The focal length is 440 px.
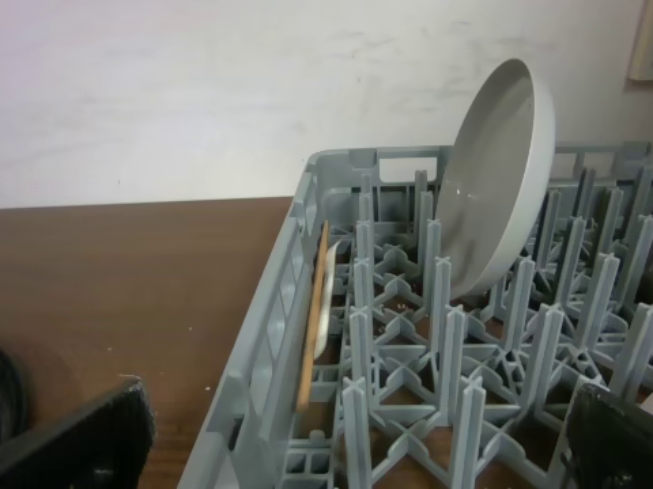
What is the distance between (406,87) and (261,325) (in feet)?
1.375

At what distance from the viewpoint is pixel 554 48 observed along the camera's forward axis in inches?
20.25

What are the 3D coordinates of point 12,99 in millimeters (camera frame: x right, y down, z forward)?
(-398, -185, 589)

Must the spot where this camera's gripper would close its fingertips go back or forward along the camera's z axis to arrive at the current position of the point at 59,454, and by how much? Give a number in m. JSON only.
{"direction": "back", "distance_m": 0.024}

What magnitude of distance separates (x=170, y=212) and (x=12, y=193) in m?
0.271

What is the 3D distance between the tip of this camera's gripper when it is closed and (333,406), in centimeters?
20.4

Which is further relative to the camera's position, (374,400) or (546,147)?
(374,400)

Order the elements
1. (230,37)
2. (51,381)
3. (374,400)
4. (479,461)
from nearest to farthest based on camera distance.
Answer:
(479,461) → (374,400) → (51,381) → (230,37)

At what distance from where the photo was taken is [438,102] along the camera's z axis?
0.556 metres

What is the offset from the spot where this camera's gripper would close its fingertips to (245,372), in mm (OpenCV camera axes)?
(-44, 25, 114)

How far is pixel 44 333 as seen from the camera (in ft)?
1.281

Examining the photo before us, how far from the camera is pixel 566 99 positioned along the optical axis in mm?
543

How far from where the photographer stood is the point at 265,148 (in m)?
0.602

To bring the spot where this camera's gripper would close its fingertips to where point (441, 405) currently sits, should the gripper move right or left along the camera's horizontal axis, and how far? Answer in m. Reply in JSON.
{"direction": "right", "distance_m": 0.063}

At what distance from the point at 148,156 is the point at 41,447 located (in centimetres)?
60.3

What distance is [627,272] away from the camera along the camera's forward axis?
0.326m

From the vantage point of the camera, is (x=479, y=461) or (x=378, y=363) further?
(x=378, y=363)

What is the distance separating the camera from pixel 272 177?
2.039ft

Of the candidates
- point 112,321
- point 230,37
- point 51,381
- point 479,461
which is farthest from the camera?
point 230,37

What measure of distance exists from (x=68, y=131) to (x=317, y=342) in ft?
1.629

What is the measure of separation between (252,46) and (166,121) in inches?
5.97

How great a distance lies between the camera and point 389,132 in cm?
57.9

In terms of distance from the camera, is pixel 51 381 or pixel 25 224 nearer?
pixel 51 381

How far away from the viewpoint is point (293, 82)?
0.556 m

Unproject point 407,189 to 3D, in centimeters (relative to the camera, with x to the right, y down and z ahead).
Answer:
(8.3, -5.6, 44.5)

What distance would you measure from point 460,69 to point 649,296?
1.113 ft

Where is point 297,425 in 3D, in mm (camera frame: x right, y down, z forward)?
(-17, 113, 276)
